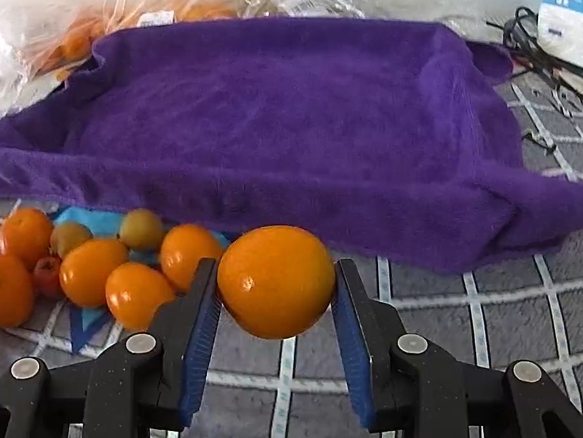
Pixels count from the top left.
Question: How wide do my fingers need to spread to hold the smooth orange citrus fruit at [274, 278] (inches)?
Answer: 1.2 in.

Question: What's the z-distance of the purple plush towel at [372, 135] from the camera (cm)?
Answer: 24.7 cm.

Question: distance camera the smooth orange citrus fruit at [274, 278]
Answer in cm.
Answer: 9.7 cm.

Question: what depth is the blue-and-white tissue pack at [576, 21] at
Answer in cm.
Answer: 28.2 cm.

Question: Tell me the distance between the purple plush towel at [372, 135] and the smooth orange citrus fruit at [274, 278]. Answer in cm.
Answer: 17.0 cm.

